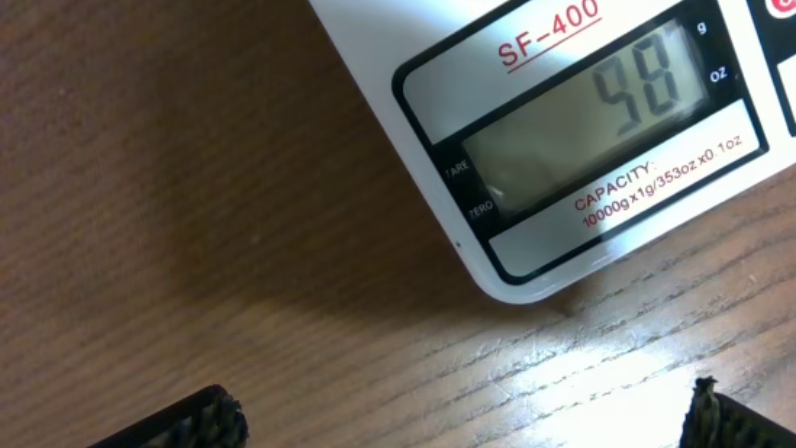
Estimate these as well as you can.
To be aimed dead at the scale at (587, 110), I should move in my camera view up.
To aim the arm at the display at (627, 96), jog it 36 mm right and 58 mm up.
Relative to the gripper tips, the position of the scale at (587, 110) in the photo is higher.
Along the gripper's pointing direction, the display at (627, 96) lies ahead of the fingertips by 36 mm.
